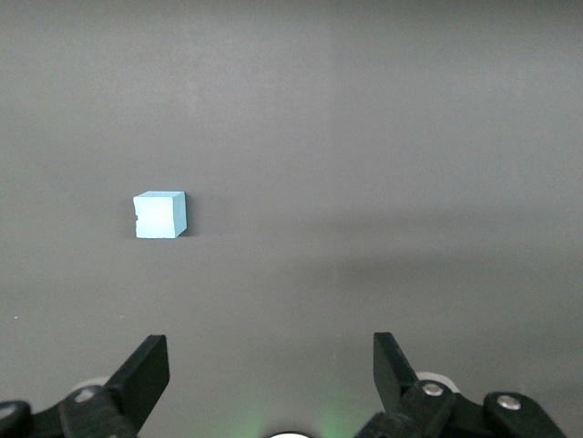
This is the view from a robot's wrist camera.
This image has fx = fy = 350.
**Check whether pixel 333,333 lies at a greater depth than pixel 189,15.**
yes

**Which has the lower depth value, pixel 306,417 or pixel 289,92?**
The nearer one is pixel 289,92.

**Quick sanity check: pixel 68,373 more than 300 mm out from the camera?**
yes

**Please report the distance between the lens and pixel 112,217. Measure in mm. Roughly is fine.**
Around 579 mm.

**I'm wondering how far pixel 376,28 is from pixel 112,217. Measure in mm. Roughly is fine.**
Around 506 mm, point to point.

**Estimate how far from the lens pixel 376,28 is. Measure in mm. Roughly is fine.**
Around 512 mm.

